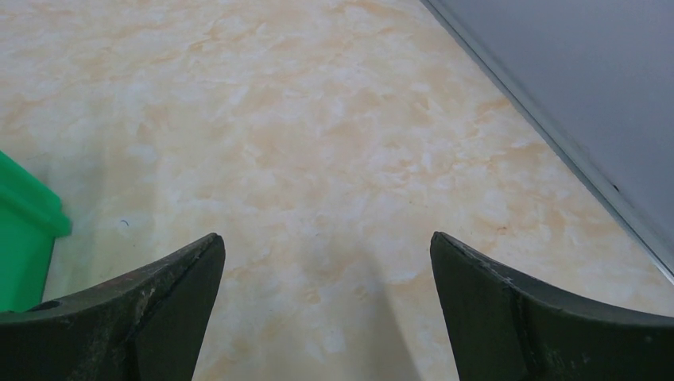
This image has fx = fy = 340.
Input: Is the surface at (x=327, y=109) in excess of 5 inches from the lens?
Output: yes
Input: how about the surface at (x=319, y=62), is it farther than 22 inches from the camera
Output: no
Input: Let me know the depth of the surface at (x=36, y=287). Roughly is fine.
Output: 7 inches
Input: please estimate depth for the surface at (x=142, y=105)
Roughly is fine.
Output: 11 inches
